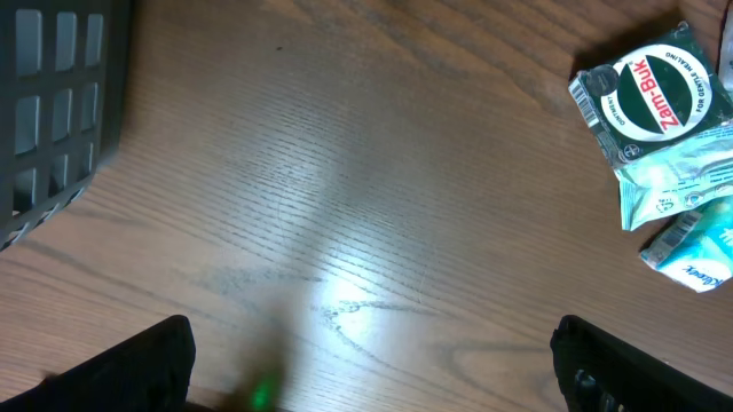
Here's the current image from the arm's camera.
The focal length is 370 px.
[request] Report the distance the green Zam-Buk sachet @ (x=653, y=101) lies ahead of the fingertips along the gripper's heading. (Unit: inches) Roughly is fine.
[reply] 6in
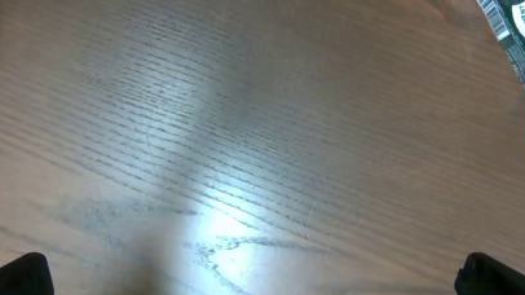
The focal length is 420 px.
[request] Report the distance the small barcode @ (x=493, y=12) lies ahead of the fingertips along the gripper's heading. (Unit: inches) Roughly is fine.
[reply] 6in
